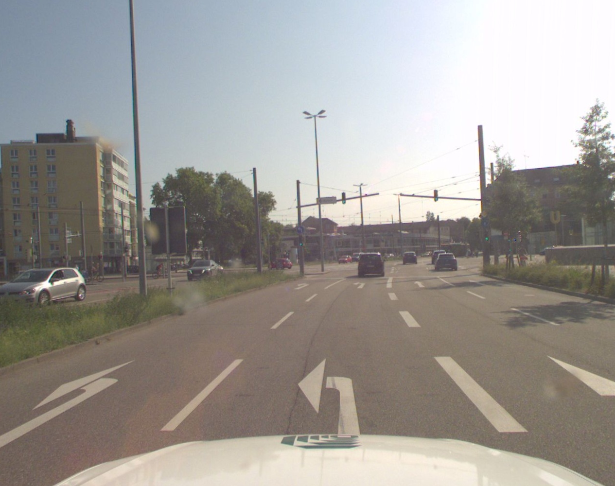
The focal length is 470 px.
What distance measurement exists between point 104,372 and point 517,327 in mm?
7728

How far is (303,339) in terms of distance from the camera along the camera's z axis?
8.79 meters

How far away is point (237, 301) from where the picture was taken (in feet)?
54.1

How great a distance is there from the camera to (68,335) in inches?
335

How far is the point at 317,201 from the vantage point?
3576cm

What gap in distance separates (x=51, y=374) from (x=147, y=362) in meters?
1.29

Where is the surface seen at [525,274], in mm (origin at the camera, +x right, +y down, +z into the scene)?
(10371, 1505, 22162)

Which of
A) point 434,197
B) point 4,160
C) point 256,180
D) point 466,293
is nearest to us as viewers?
point 466,293

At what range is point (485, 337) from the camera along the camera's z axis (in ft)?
28.1

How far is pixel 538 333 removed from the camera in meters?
8.85

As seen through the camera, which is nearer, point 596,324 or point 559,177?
point 596,324

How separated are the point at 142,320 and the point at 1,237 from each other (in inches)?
3330

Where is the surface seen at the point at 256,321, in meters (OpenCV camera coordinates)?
(-1.21, 1.88, 11.41)

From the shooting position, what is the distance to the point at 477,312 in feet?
40.2

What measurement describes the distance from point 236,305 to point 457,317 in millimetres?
7140

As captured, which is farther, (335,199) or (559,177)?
(335,199)

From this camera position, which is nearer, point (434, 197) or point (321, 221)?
point (434, 197)

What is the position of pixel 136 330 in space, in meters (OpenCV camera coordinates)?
(-3.73, 1.90, 10.35)

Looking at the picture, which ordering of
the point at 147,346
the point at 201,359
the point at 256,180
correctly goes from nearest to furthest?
the point at 201,359 → the point at 147,346 → the point at 256,180

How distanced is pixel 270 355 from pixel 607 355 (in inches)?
198

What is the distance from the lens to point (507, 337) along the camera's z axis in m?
8.46

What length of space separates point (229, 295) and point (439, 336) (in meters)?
10.3

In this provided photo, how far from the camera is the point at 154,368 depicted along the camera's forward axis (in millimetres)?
6706
